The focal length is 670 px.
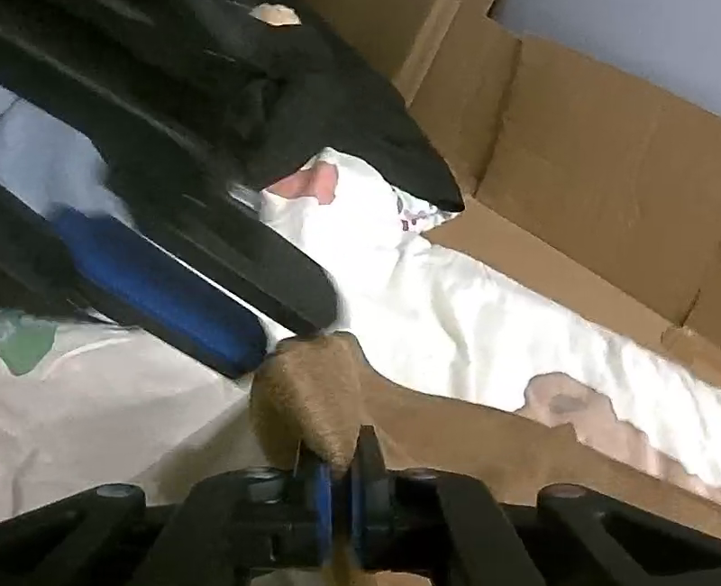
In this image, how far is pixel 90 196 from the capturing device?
469 millimetres

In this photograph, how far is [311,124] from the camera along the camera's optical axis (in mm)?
575

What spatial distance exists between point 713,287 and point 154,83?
67.7 cm

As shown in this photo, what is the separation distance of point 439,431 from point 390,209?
0.274 metres

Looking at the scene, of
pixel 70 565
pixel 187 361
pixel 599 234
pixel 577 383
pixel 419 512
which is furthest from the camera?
pixel 599 234

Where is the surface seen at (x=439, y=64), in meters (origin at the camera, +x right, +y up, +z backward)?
(0.098, 0.281, -0.792)

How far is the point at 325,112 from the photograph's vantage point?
58.7 centimetres

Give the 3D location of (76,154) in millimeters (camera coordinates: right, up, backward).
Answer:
(-222, 108, -485)

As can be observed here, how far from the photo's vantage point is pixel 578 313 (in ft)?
2.125

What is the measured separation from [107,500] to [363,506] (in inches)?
1.49

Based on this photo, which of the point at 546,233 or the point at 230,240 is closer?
the point at 230,240

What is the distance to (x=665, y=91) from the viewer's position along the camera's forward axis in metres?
0.626

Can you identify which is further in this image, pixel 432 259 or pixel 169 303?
pixel 432 259

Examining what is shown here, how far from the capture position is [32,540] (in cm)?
7.3

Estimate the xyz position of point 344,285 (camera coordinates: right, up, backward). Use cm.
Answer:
(-1.3, 0.6, -54.1)

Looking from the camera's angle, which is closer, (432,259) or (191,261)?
(191,261)

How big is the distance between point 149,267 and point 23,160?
400 mm

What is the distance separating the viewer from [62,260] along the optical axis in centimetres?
13.5

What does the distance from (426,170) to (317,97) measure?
181mm

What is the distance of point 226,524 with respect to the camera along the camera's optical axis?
85 millimetres

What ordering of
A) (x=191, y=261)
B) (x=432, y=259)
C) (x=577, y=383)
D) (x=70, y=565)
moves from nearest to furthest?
(x=70, y=565) < (x=191, y=261) < (x=577, y=383) < (x=432, y=259)

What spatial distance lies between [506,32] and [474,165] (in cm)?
17.4

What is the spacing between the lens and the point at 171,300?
13.5 cm
